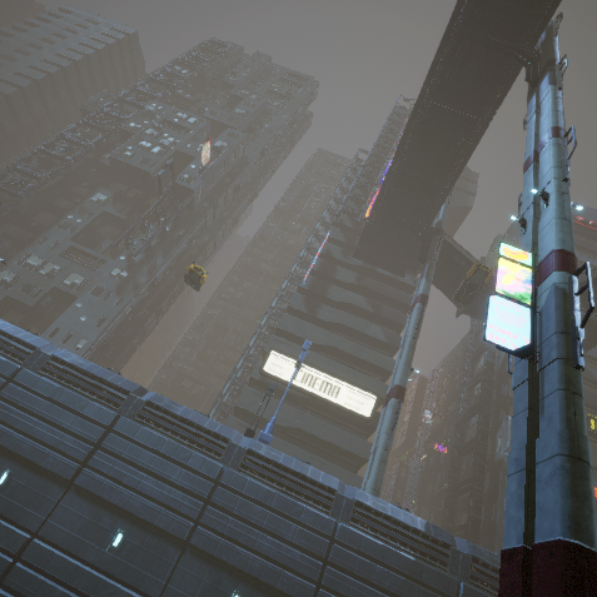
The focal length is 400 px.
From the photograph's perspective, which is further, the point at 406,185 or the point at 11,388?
the point at 406,185

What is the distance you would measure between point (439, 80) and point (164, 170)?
97.6 feet

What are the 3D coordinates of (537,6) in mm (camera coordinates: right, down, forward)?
(14862, -18166, 26378)

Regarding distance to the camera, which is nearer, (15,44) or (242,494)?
(242,494)

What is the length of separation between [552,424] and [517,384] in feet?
7.61

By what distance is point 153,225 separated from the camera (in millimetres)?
48067

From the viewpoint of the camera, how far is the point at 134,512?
17.4 metres

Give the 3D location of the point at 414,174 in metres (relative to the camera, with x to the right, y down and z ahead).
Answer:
(10.33, -11.03, 36.73)

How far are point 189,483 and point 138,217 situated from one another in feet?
132

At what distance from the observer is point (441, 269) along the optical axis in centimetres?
4210

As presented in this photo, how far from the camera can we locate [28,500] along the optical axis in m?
17.0

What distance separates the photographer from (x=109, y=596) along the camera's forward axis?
15405 millimetres

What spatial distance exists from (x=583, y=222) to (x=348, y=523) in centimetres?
5392

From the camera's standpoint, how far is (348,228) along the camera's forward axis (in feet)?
165

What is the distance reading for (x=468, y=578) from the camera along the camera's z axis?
1866cm

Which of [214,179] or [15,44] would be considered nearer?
[214,179]

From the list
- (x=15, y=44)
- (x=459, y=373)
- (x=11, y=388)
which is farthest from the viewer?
(x=15, y=44)

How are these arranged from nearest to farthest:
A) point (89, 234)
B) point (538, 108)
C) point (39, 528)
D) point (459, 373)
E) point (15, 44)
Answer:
point (39, 528), point (538, 108), point (89, 234), point (459, 373), point (15, 44)

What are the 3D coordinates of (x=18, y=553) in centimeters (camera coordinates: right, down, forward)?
(-1161, 1057, 1571)

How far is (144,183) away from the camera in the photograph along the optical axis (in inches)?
2012

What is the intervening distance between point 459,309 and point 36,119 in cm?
7141

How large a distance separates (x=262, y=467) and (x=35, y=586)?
409 inches

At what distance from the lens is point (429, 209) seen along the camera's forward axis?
127 feet
